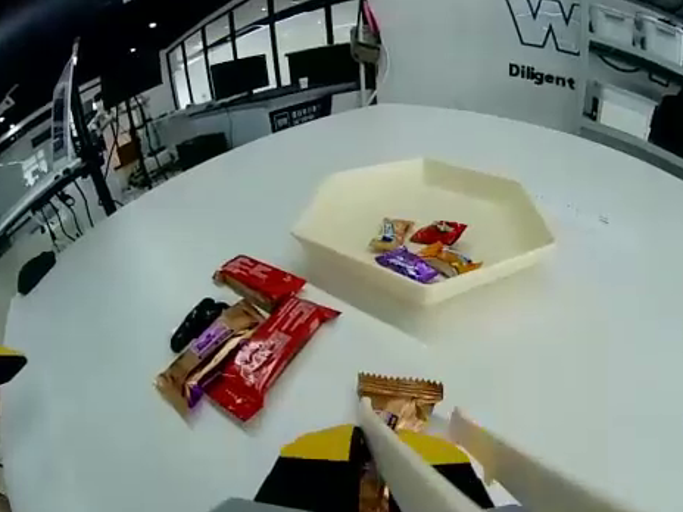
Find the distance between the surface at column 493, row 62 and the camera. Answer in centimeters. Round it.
It's roughly 182 centimeters from the lens.
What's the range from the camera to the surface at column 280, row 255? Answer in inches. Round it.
Maybe 10 inches.
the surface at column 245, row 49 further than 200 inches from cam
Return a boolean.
False
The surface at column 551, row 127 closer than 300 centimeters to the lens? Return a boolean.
True
